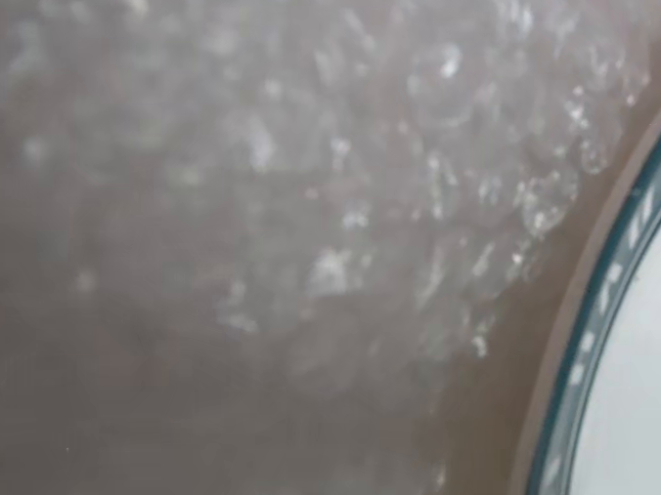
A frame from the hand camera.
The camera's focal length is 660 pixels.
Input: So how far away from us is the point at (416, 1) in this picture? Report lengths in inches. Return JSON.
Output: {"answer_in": 3.1}
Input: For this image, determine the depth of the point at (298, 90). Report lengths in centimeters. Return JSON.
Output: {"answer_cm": 7.7}
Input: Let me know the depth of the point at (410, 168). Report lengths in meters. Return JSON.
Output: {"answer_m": 0.084}
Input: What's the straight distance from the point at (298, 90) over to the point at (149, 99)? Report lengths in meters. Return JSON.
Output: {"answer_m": 0.015}
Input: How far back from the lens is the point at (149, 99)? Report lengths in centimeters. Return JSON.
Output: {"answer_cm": 7.2}
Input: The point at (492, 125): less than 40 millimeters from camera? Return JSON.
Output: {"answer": false}
